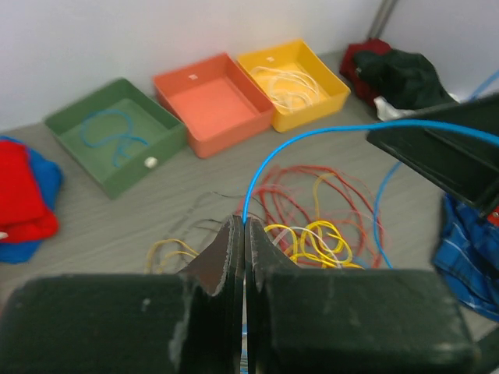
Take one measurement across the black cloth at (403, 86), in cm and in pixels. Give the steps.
Physical span ≈ 11.4 cm
Edges: (402, 52), (405, 108)
Apparent span = √((405 - 402)² + (108 - 52)²) = 56 px
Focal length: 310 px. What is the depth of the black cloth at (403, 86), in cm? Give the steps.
Distance from the camera = focal length · physical span / apparent span = 310 · 11.4 / 56 = 63.1 cm
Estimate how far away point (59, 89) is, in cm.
59.4
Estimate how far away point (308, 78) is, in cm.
75.8
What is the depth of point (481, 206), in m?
0.168
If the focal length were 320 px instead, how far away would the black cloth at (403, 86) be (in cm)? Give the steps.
Distance from the camera = focal length · physical span / apparent span = 320 · 11.4 / 56 = 65.1 cm
